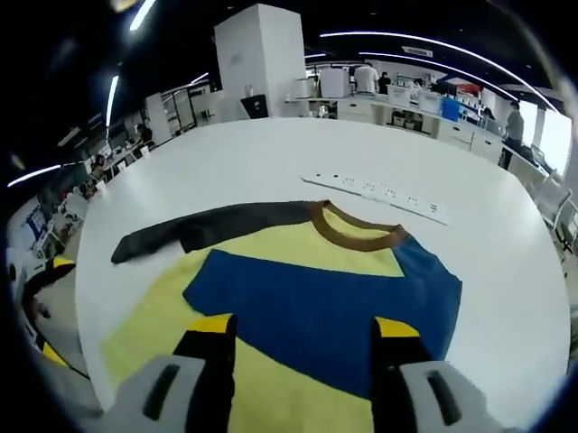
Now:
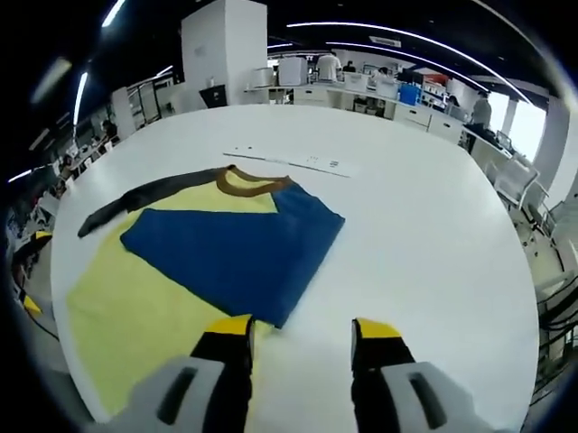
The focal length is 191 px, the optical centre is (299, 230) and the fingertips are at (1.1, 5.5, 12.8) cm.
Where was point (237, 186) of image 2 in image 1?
[345, 233]
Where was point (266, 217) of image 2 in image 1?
[393, 283]
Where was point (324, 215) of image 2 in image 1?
[446, 278]
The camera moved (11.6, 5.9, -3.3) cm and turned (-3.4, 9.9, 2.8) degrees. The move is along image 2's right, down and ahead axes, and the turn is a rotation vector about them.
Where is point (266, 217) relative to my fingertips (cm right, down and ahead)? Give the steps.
Match in image 1: (393, 283)
Lens distortion: too large to triangulate
Depth by eye: about 23.9 cm
Right of the camera = (x - centre x) * depth / focal length = (266 - 299) * 23.9 / 191 = -4.1 cm
Down from the camera = (y - centre y) * depth / focal length = (217 - 230) * 23.9 / 191 = -1.6 cm
From the fingertips = (right, down, depth) - fingertips = (-4.1, -1.6, 23.9) - (1.1, 5.5, 12.8) = (-5.2, -7.1, 11.1) cm
Is that point where the fingertips would close? no
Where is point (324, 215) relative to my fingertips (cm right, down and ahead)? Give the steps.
Match in image 1: (446, 278)
Lens distortion: too large to triangulate
Depth by eye: about 24.0 cm
Right of the camera = (x - centre x) * depth / focal length = (324 - 299) * 24.0 / 191 = 3.1 cm
Down from the camera = (y - centre y) * depth / focal length = (215 - 230) * 24.0 / 191 = -1.9 cm
From the fingertips = (right, down, depth) - fingertips = (3.1, -1.9, 24.0) - (1.1, 5.5, 12.8) = (2.0, -7.4, 11.2) cm
Is that point where the fingertips would close? no
